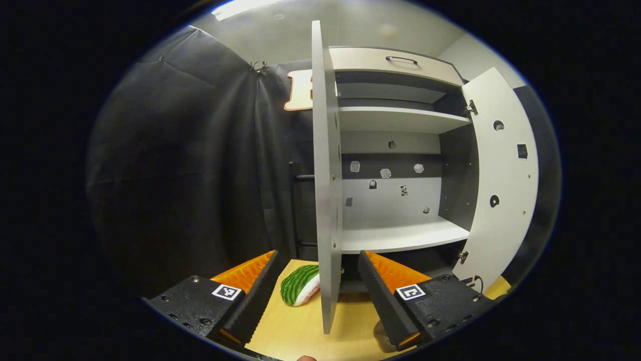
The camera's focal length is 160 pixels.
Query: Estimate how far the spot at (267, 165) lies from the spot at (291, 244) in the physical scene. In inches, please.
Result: 20.1 in
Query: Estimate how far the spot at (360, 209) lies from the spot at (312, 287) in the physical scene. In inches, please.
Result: 18.0 in
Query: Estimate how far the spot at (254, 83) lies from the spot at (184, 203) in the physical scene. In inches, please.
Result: 31.7 in
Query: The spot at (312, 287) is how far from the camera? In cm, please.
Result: Somewhere near 56.2 cm.
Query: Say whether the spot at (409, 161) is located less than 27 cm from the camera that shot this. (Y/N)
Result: N
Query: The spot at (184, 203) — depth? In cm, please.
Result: Depth: 35.0 cm.
